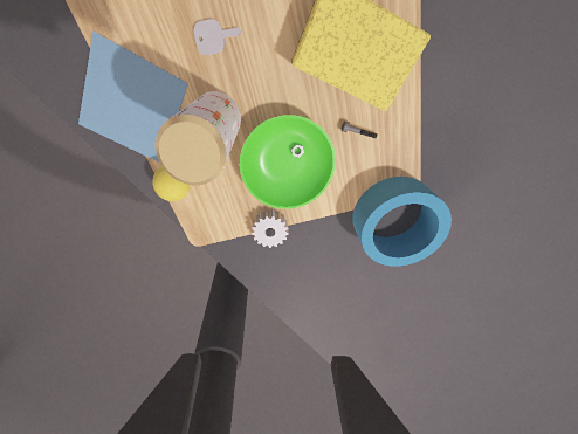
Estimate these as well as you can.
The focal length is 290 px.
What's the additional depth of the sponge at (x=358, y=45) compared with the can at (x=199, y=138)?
7 cm
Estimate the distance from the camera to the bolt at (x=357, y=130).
34 cm
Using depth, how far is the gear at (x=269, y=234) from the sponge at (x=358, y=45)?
23 cm
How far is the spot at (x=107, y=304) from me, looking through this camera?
131 cm
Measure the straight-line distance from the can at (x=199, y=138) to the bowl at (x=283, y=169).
16 cm
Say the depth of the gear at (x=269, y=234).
40 cm
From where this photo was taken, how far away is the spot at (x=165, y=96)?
32 cm
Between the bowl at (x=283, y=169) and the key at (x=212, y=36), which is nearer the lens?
the key
